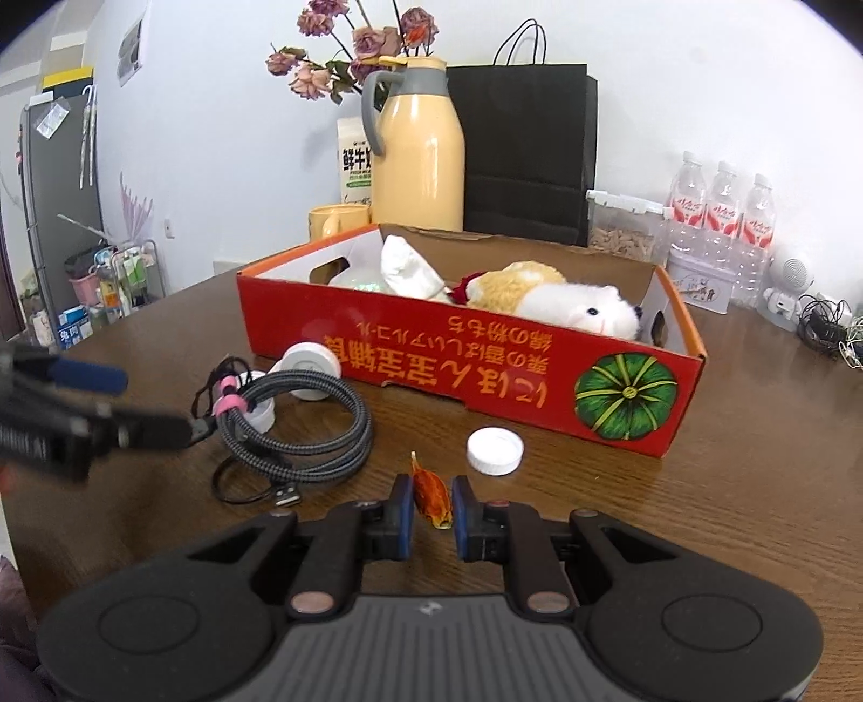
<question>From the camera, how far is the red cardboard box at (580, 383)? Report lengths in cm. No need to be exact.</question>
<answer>Close to 21 centimetres.</answer>
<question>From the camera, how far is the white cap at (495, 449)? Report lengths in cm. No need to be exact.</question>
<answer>Close to 21 centimetres.</answer>
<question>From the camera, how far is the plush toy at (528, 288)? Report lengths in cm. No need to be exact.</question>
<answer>Close to 25 centimetres.</answer>
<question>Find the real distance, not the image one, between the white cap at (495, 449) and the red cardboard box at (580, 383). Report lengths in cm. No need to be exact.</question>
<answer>Best guess: 6 centimetres.</answer>
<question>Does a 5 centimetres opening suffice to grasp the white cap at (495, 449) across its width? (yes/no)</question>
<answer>Yes</answer>
